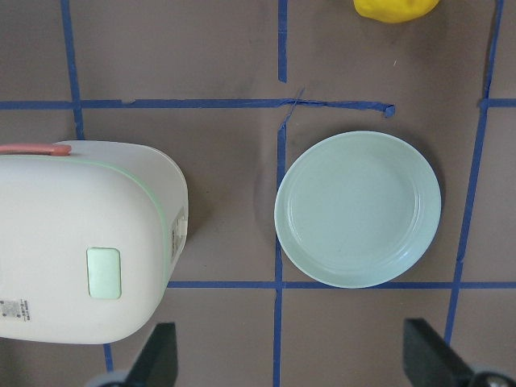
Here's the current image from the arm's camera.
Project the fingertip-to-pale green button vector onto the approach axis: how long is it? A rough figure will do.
The pale green button is 135 millimeters ahead.
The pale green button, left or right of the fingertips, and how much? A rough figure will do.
I'd say 136 millimeters left.
